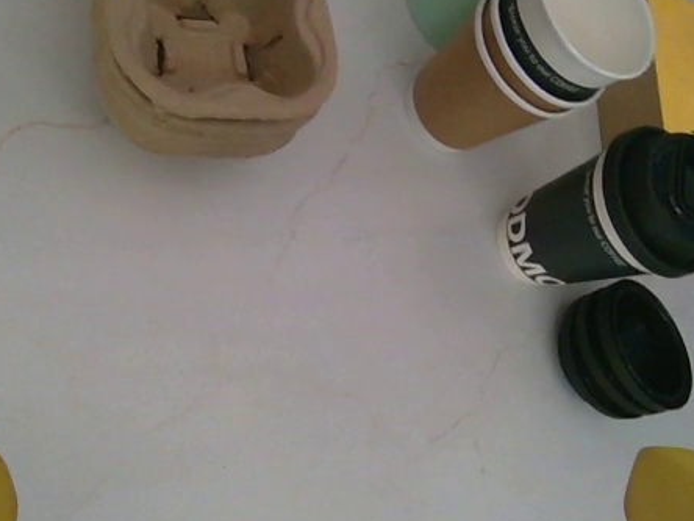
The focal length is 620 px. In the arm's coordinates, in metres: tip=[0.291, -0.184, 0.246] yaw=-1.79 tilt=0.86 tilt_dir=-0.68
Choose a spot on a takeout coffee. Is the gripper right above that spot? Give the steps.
Takeout coffee: pixel (621, 213)
Where the gripper would land: (97, 455)
Gap right in the picture ≈ 0.247 m
Gap up in the picture ≈ 0.121 m
Picture right, in the arm's axes = (cos(yaw), sin(yaw)) = (cos(-1.79), sin(-1.79)) = (-0.217, -0.976)
Picture up, in the arm's axes = (-sin(yaw), cos(yaw)) = (0.976, -0.217)
Move = gap right × picture right + gap up × picture up = 0.247 × (-0.217, -0.976) + 0.121 × (0.976, -0.217) = (0.064, -0.267) m
Target = tip + move = (0.291, -0.184) + (0.064, -0.267) = (0.355, -0.451) m
Length of the move = √(0.064² + (-0.267)²) = 0.275 m
Lined up (within 0.02 m)? 0.275 ≥ 0.02, so no
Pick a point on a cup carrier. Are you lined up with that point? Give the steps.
Cup carrier: pixel (211, 35)
Where the gripper would land: (97, 455)
Gap right in the picture ≈ 0.031 m
Gap up in the picture ≈ 0.206 m
Picture right, in the arm's axes = (cos(yaw), sin(yaw)) = (cos(-1.79), sin(-1.79)) = (-0.217, -0.976)
Picture up, in the arm's axes = (-sin(yaw), cos(yaw)) = (0.976, -0.217)
Move = gap right × picture right + gap up × picture up = 0.031 × (-0.217, -0.976) + 0.206 × (0.976, -0.217) = (0.194, -0.075) m
Target = tip + move = (0.291, -0.184) + (0.194, -0.075) = (0.485, -0.259) m
Length of the move = √(0.194² + (-0.075)²) = 0.208 m
Lined up (within 0.02 m)? 0.208 ≥ 0.02, so no
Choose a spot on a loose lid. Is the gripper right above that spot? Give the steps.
Loose lid: pixel (624, 349)
Where the gripper would land: (97, 455)
Gap right in the picture ≈ 0.303 m
Gap up in the picture ≈ 0.057 m
Picture right, in the arm's axes = (cos(yaw), sin(yaw)) = (cos(-1.79), sin(-1.79)) = (-0.217, -0.976)
Picture up, in the arm's axes = (-sin(yaw), cos(yaw)) = (0.976, -0.217)
Move = gap right × picture right + gap up × picture up = 0.303 × (-0.217, -0.976) + 0.057 × (0.976, -0.217) = (-0.010, -0.308) m
Target = tip + move = (0.291, -0.184) + (-0.010, -0.308) = (0.281, -0.492) m
Length of the move = √((-0.010)² + (-0.308)²) = 0.308 m
Lined up (within 0.02 m)? 0.308 ≥ 0.02, so no
